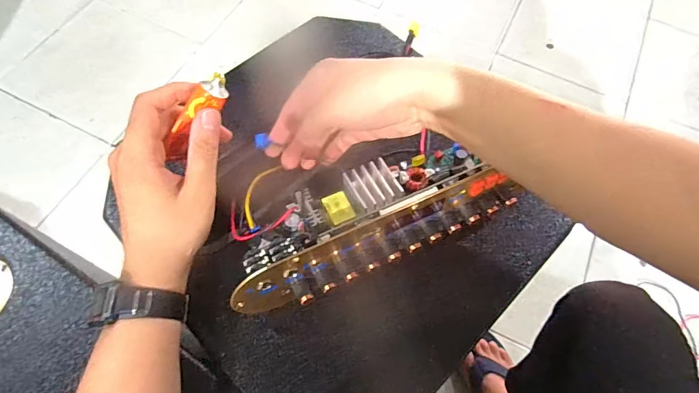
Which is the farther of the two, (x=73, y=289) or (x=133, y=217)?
(x=73, y=289)

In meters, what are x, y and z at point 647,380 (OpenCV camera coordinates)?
(0.329, 0.203, 0.464)

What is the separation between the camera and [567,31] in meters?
1.276

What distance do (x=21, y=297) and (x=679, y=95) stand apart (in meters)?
1.580

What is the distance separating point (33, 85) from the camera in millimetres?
1114

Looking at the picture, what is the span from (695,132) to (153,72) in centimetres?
153.7

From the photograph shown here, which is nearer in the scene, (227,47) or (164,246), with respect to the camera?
(164,246)

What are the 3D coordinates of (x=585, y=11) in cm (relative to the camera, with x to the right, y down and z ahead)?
(72.4, -56.8, 128.5)

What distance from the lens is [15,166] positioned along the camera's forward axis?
3.208 feet

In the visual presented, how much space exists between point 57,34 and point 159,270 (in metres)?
1.241

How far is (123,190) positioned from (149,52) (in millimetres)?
1075

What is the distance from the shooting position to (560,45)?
128.1 cm

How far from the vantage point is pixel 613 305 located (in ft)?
1.627

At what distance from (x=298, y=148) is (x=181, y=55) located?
998 mm

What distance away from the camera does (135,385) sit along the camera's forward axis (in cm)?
26.4

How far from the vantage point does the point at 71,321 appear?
33.5 cm

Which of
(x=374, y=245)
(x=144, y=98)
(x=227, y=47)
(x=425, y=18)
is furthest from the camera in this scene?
(x=425, y=18)

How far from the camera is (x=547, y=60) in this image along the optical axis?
126.8 cm

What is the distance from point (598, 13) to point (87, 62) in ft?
4.938

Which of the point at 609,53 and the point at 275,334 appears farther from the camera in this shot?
the point at 609,53

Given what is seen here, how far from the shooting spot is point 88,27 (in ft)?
3.991

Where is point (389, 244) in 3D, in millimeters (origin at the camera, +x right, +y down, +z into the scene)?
(32, 39, 336)

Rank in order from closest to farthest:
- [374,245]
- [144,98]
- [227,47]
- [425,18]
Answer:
1. [144,98]
2. [374,245]
3. [227,47]
4. [425,18]
